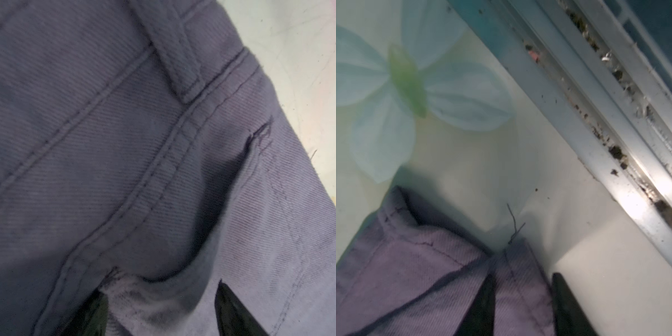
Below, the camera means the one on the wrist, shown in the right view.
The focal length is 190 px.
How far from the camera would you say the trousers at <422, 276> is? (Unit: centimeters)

The trousers at <422, 276> sits about 10.5 centimeters away.

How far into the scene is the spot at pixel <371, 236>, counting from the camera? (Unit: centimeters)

It's roughly 11.0 centimeters from the lens.

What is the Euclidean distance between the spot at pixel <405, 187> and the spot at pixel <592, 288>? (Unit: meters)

About 0.120 meters, straight-line.

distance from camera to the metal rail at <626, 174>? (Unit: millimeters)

101 millimeters from the camera.

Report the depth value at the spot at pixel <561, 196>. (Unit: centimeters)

Approximately 10.1 centimeters.

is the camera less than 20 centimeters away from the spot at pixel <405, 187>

Yes.

